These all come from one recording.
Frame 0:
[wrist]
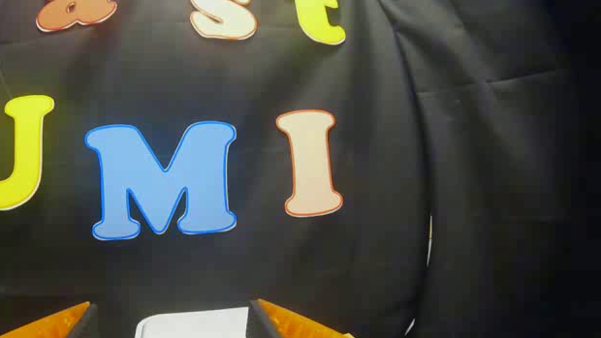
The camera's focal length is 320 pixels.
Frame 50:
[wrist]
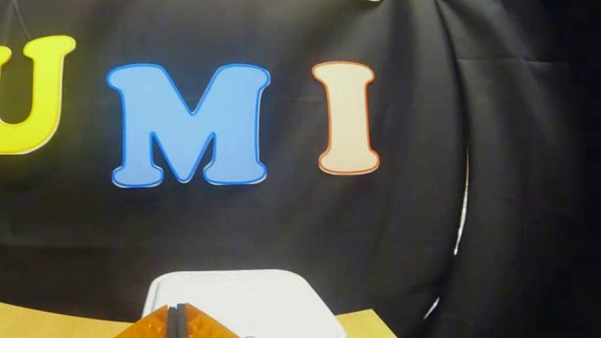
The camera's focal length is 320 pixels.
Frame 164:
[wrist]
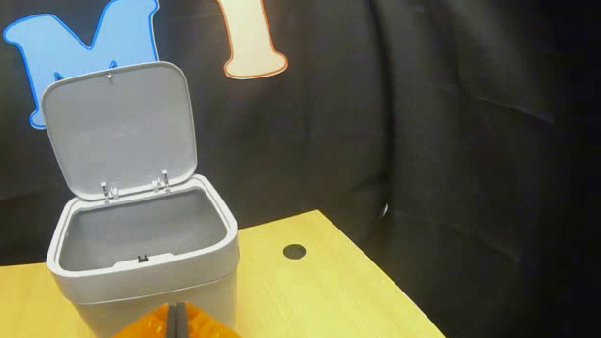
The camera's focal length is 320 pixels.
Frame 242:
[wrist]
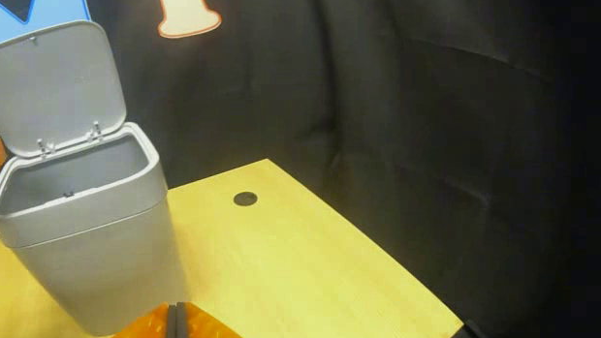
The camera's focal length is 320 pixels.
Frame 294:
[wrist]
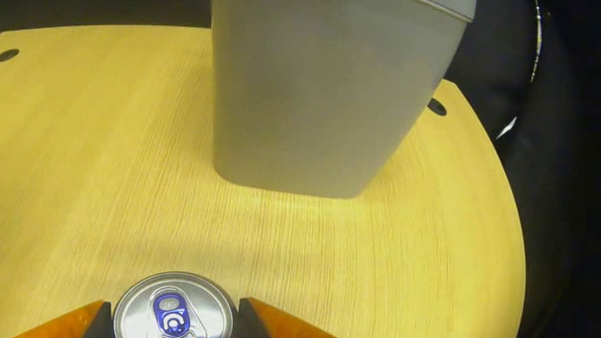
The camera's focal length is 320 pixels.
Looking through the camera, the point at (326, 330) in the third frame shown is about 487 mm away.
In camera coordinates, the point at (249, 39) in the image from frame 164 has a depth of 682 mm.
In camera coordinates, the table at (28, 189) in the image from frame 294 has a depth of 231 mm.
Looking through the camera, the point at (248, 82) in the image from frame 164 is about 719 mm away.
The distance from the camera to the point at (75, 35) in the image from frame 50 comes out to 470 mm.
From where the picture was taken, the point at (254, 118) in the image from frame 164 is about 758 mm away.
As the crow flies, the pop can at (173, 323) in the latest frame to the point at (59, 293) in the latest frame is 170 mm.
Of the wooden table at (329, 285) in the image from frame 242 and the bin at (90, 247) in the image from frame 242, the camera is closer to the bin.
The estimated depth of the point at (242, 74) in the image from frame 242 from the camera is 790 mm.
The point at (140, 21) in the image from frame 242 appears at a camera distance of 568 mm.
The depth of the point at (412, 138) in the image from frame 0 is 934 mm.
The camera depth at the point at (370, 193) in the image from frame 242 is 980 mm.
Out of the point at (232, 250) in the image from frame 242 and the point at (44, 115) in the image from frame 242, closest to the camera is the point at (44, 115) in the image from frame 242.
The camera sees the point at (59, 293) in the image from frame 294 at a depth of 183 mm.
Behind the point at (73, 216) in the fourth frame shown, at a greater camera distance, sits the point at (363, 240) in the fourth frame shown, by 379 mm.
